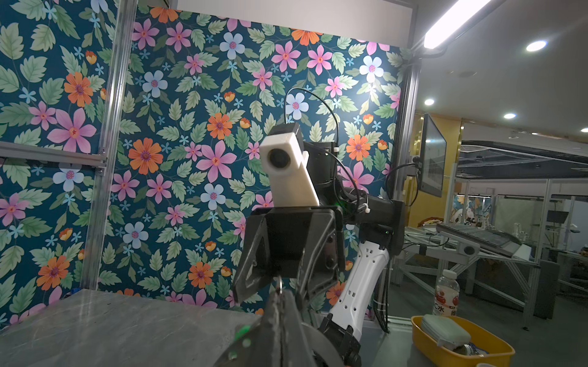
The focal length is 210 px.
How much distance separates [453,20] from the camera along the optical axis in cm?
55.2

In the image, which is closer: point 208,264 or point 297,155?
point 297,155

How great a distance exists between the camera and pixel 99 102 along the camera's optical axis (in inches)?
26.52

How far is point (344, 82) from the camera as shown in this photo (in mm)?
745

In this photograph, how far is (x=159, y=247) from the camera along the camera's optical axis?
73.2 cm

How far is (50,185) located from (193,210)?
0.372 metres

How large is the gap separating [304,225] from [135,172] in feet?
2.482

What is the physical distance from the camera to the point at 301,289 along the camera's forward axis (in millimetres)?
139

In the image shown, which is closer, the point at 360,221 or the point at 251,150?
the point at 360,221

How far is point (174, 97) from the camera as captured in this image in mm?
731

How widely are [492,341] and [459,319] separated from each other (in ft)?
0.276

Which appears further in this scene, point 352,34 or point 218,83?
point 352,34

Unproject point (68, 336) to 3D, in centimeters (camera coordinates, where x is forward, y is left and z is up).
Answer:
(48.2, 50.4, -33.3)

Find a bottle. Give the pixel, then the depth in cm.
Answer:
(446, 292), 74.5 cm

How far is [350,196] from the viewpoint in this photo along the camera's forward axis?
1.048 feet

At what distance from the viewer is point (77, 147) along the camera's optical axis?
61.9cm

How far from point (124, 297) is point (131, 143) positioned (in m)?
0.481

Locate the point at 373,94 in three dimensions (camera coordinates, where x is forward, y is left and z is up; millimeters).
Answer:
(749, -333, 311)
